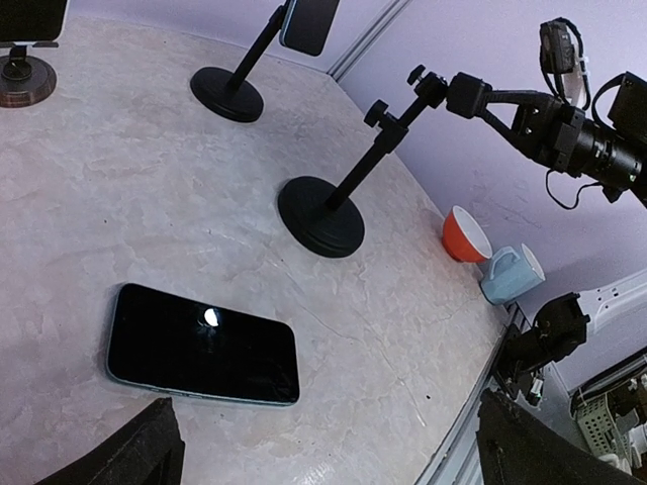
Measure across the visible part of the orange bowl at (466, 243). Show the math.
Physical size ~ 9.9 cm
Opposite edges: (445, 220), (485, 260)
Size in pixels = sqrt((485 - 445)**2 + (260 - 220)**2) = 57 px
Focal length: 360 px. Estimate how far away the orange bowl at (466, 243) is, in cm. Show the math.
Distance from the camera = focal length * physical size / size in pixels = 360 * 9.9 / 57 = 62.5 cm
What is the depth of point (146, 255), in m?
0.25
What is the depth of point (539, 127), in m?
0.27
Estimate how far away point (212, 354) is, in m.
0.23
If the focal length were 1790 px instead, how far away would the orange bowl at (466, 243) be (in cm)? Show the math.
Distance from the camera = focal length * physical size / size in pixels = 1790 * 9.9 / 57 = 310.9 cm
